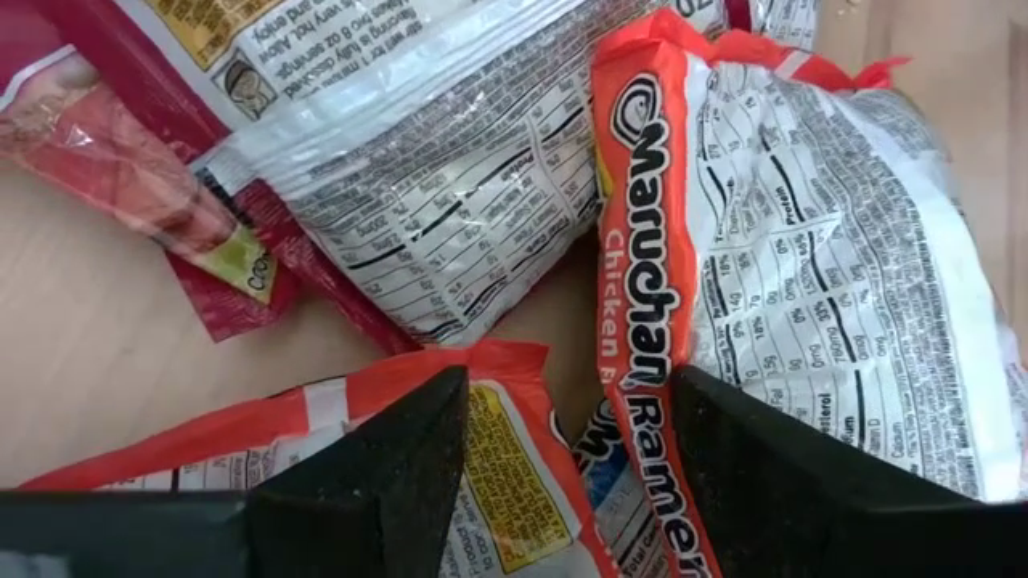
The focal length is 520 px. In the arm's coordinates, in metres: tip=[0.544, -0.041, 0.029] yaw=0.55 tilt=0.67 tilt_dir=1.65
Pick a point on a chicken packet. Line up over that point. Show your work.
Chicken packet: pixel (643, 354)
Where the gripper would land: (551, 387)
Gap right in the image ≈ 0.014 m
Gap up in the image ≈ 0.006 m
Image right, in the arm's axes = (cos(yaw), sin(yaw)) = (cos(0.55), sin(0.55)) = (0.853, 0.523)
Image up, in the arm's axes = (-sin(yaw), cos(yaw)) = (-0.523, 0.853)
Move = gap right · image right + gap up · image up = 0.014 · (0.853, 0.523) + 0.006 · (-0.523, 0.853) = (0.009, 0.012) m
Goal = tip + move = (0.544, -0.041) + (0.009, 0.012) = (0.553, -0.029) m
Length of the move = √(0.009² + 0.012²) = 0.015 m
Lined up before the move (within 0.02 m)? 0.015 < 0.02, so yes
